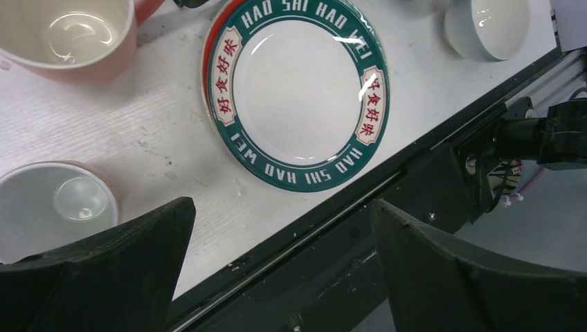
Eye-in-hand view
Prompt: The point at 479,84 vs the red-orange plate near 210,48: is the first one farther from the camera?
Response: Yes.

Prompt: The pink mug near 69,34 vs the point at 241,270: is the first one farther from the camera?
Response: No.

Prompt: The white mug near 52,207 vs the point at 114,296: is the first one farther from the camera?
Response: Yes.

Prompt: The point at 214,120 vs the point at 521,81: is the first one farther from the camera?
Response: No.

Prompt: The point at 358,223 vs the point at 79,294: is the first one farther from the camera?
Response: Yes.

Prompt: How far is it from the point at 479,84 over to the white mug near 52,207?
Response: 56 cm.

